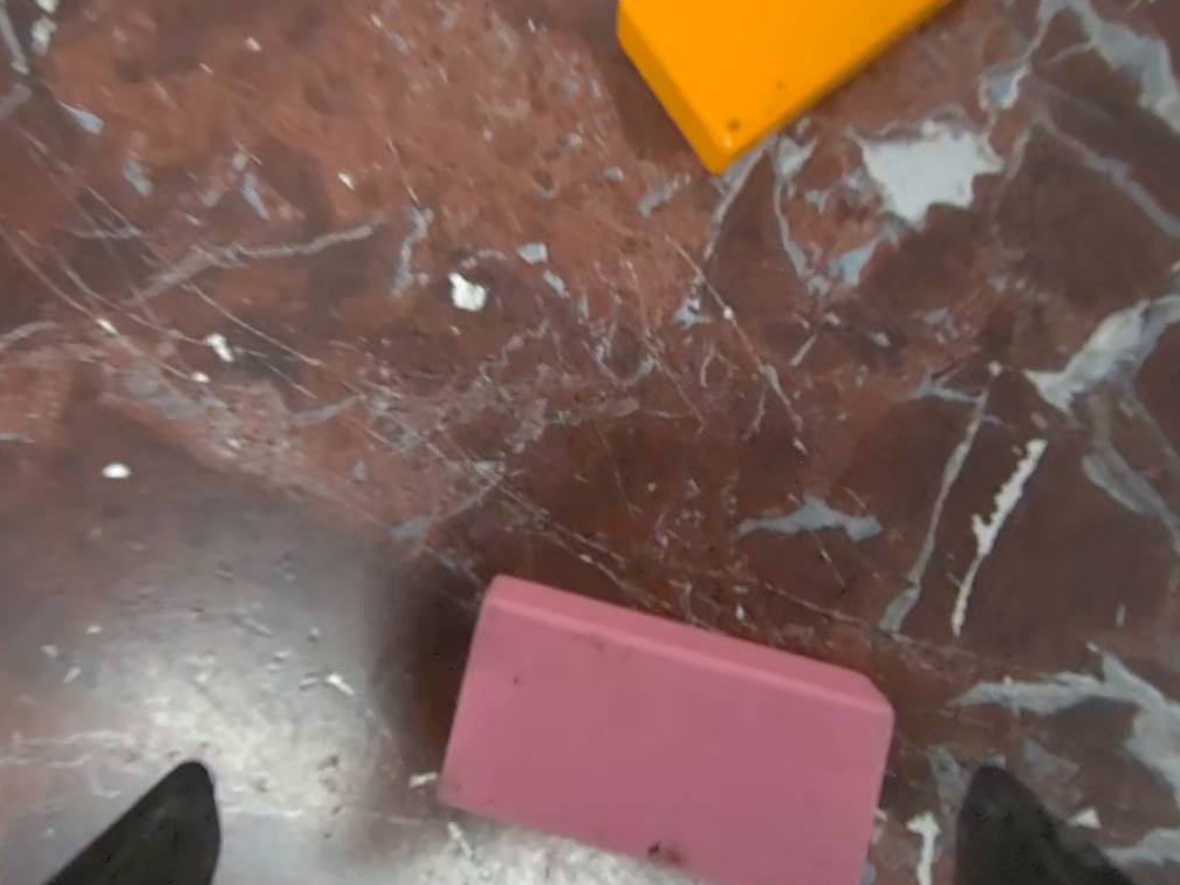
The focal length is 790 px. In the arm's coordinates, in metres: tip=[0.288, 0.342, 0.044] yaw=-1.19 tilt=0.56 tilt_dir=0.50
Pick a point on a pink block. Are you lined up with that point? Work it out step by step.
Pink block: at (669, 745)
Where the gripper would land: (580, 741)
Error right in the picture ≈ 0.013 m
Error up in the picture ≈ 0.000 m
Picture right, in the arm's axes = (cos(yaw), sin(yaw)) = (cos(-1.19), sin(-1.19)) = (0.372, -0.928)
Picture up, in the arm's axes = (-sin(yaw), cos(yaw)) = (0.928, 0.372)
Move = error right · picture right + error up · picture up = 0.013 · (0.372, -0.928) + 0.000 · (0.928, 0.372) = (0.005, -0.012) m
New position = tip + move = (0.288, 0.342) + (0.005, -0.012) = (0.293, 0.330) m
Distance to move = √(0.005² + (-0.012)²) = 0.013 m
Lined up (within 0.02 m)? 0.013 < 0.02, so yes
